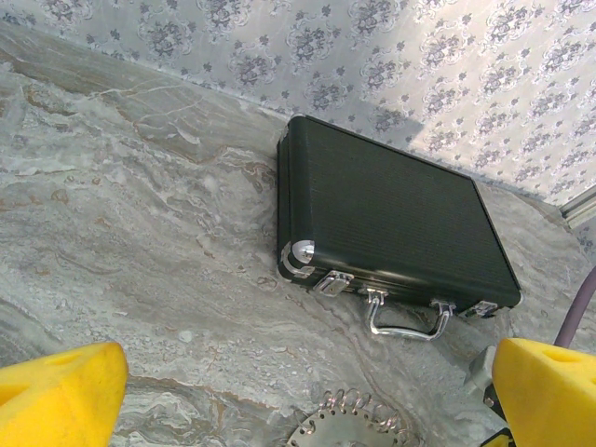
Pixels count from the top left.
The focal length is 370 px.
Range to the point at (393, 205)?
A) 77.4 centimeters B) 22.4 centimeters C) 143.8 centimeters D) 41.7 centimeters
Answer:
D
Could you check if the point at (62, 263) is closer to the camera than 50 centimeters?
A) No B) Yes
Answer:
B
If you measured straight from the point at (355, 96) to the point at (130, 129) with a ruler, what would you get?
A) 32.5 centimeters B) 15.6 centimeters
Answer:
A
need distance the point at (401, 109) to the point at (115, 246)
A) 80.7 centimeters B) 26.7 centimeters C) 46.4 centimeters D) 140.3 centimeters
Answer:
C
